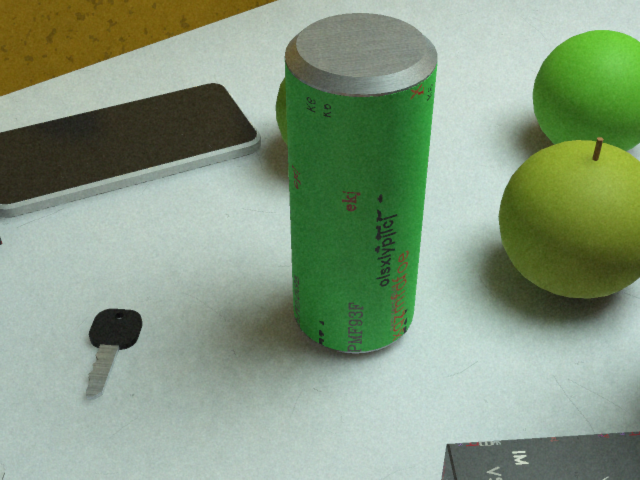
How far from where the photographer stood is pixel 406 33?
12.19 inches

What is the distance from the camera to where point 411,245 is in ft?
1.129

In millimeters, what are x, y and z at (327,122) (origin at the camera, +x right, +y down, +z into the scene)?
(3, -40, 298)

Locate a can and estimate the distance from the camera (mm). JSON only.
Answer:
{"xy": [357, 175], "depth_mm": 309}

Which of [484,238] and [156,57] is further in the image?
[156,57]

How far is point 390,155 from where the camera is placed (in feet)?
1.003

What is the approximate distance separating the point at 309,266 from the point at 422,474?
0.295ft

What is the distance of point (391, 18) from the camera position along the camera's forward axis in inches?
12.53

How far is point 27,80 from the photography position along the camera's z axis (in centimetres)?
73.8

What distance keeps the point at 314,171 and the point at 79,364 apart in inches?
5.42

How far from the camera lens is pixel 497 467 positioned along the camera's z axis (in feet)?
0.977

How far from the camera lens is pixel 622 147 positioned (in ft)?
1.485

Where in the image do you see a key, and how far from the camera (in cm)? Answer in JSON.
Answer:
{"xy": [110, 343], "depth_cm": 37.6}

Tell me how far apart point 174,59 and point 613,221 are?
1.031ft

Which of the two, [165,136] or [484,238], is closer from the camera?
[484,238]

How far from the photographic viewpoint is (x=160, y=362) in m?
0.372

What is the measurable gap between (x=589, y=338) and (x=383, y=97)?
0.525 feet

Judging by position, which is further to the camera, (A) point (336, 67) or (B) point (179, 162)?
(B) point (179, 162)

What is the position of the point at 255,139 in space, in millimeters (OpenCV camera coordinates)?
(-35, -55, 482)
